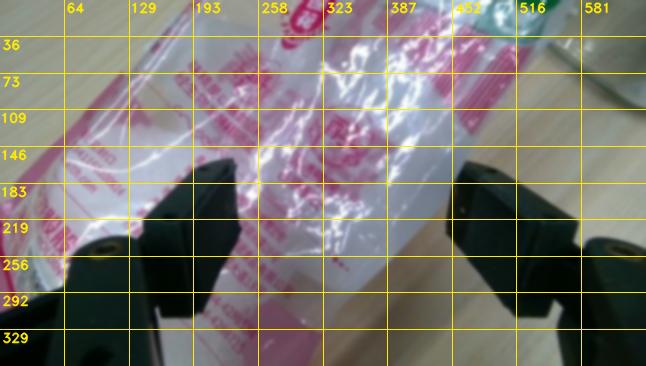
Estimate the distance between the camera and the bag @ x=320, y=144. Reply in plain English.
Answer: It's 10 centimetres away.
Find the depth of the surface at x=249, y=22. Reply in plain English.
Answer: Roughly 12 centimetres.
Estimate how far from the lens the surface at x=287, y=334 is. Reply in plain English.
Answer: The surface at x=287, y=334 sits about 10 centimetres away.
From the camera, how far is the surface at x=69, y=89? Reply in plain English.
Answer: Approximately 21 centimetres.
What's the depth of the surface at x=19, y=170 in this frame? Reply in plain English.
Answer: It's roughly 18 centimetres from the lens.
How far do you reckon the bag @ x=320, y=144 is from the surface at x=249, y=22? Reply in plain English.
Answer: The distance is about 6 centimetres.
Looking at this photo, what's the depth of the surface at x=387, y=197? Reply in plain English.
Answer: I'd say 9 centimetres.
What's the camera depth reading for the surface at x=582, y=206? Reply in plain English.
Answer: It's 12 centimetres away.
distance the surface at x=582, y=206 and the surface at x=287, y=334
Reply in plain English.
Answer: About 12 centimetres.
